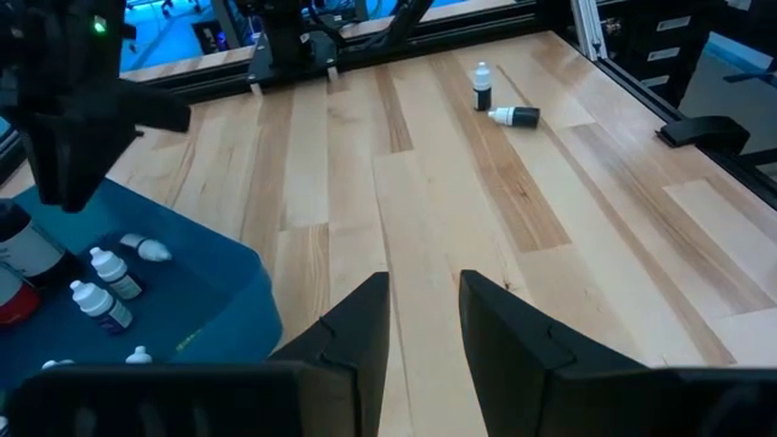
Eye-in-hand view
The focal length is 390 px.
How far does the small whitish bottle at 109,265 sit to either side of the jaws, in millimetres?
218 mm left.

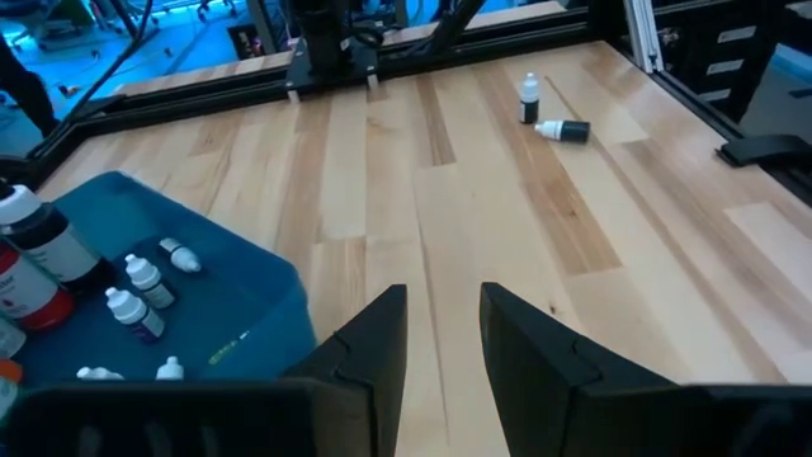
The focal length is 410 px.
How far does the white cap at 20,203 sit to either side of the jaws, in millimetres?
282 mm left.

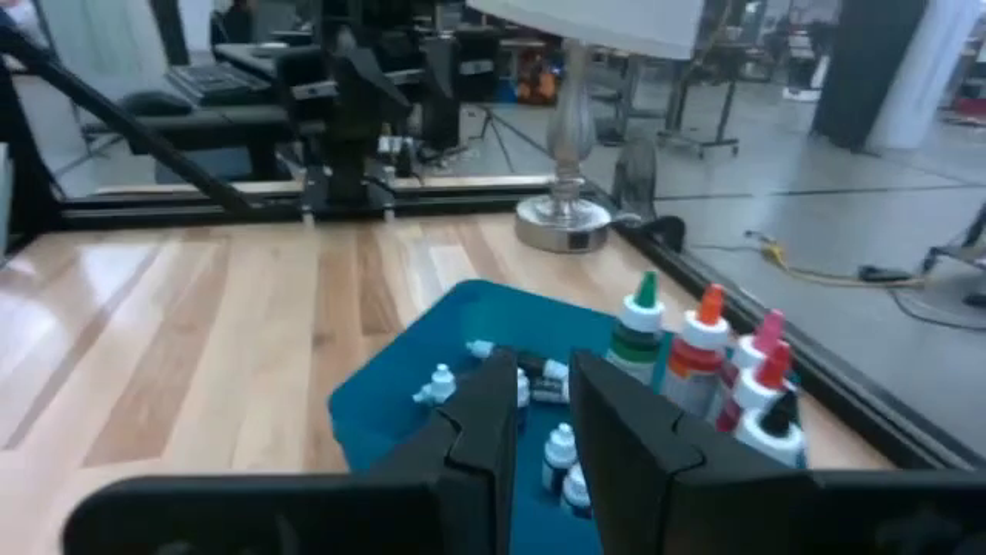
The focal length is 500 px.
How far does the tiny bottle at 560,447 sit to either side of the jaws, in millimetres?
29 mm right.

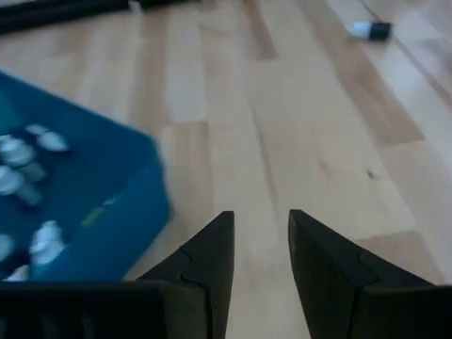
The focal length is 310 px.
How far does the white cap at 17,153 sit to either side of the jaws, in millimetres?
193 mm left.

